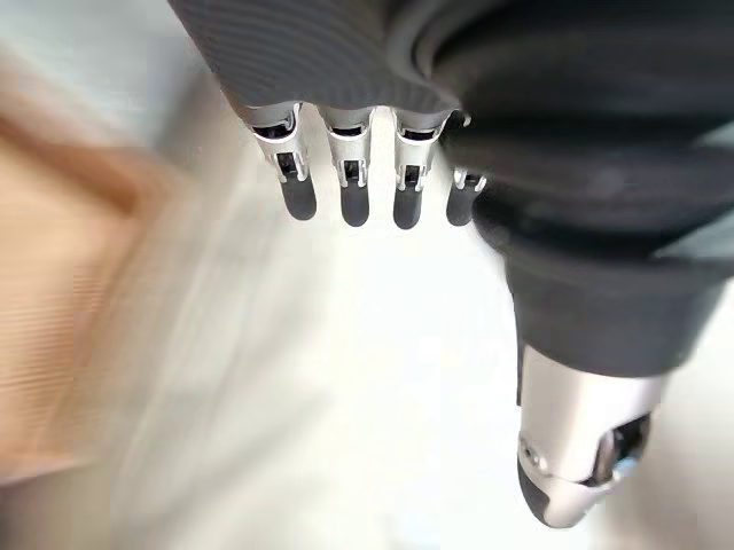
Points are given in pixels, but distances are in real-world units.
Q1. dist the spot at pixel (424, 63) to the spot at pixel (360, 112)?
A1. about 7.7 cm

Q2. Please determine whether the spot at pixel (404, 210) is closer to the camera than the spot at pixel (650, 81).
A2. no

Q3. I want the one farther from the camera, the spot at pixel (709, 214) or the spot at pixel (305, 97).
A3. the spot at pixel (305, 97)

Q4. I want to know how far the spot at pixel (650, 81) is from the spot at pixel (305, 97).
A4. about 6.6 cm

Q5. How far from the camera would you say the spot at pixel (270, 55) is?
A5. about 7.1 cm

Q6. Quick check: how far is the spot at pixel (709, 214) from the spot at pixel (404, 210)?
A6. about 14.1 cm

